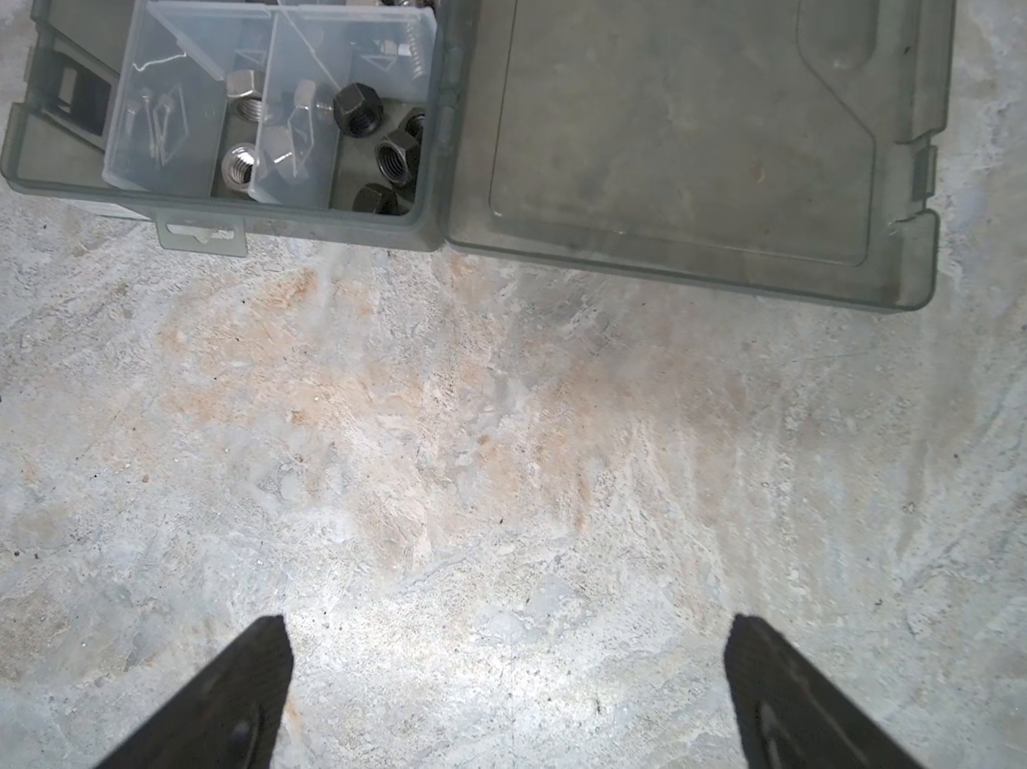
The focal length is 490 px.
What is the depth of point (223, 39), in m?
0.220
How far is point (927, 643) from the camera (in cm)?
19.9
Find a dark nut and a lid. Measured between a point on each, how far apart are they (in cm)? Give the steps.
Dark nut: at (356, 101), depth ~ 23.0 cm
Lid: at (697, 95), depth ~ 22.9 cm
Difference in the image plane ~ 15.9 cm
Depth difference = 23.0 - 22.9 = 0.1 cm
Distance = sqrt(difference in the image plane**2 + depth difference**2) = sqrt(15.9**2 + 0.1**2) = 15.9 cm
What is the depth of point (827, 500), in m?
0.209
